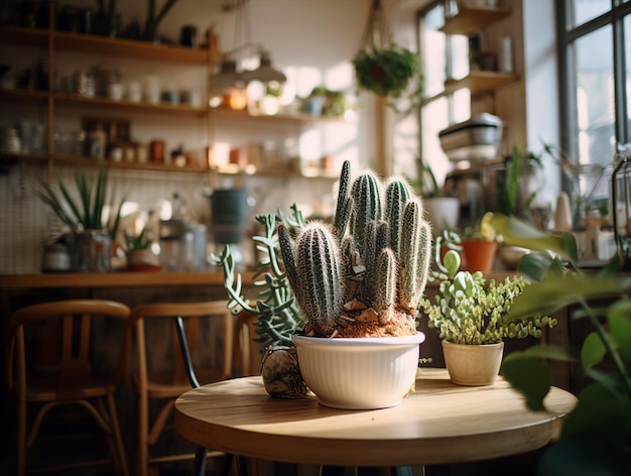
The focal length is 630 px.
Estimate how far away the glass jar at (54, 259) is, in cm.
314.5
